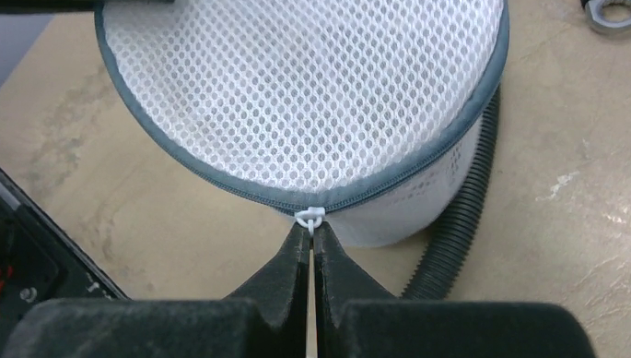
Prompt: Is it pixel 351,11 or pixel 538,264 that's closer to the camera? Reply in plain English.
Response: Pixel 351,11 is nearer the lens.

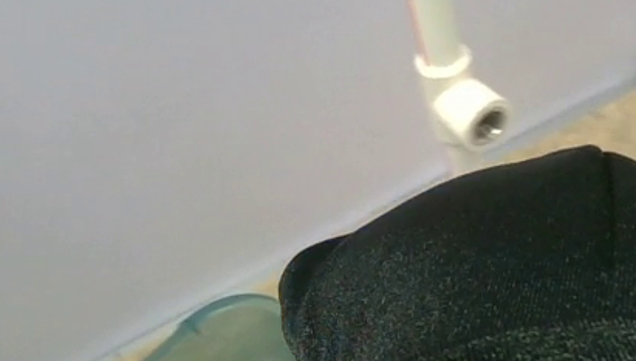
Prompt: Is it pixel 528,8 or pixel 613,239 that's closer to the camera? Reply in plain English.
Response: Pixel 613,239 is nearer the lens.

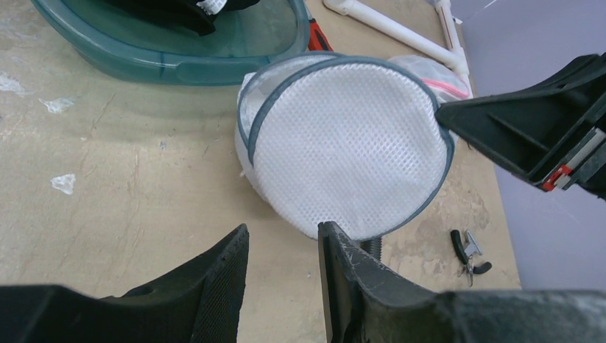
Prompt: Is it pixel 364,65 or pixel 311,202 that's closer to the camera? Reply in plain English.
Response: Pixel 364,65 is nearer the lens.

